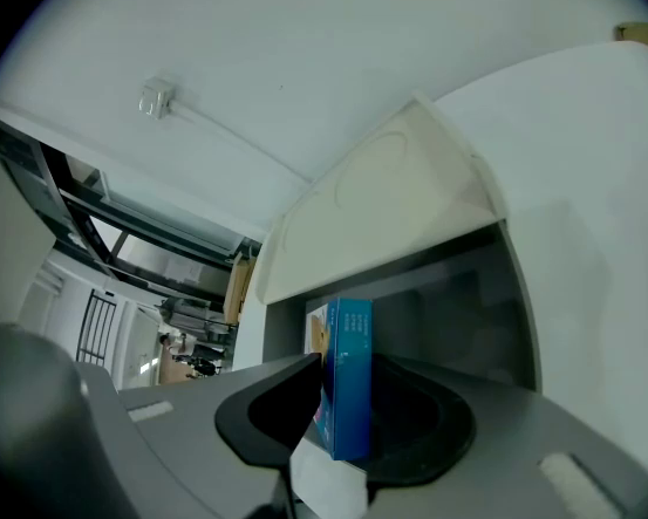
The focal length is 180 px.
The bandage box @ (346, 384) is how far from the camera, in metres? around 0.08 m
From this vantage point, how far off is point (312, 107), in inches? around 13 in
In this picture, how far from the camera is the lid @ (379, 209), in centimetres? around 11 cm
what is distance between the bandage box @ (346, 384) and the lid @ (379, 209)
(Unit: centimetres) around 11 cm
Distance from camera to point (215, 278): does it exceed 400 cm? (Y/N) N
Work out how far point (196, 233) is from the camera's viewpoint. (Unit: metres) around 1.32 m
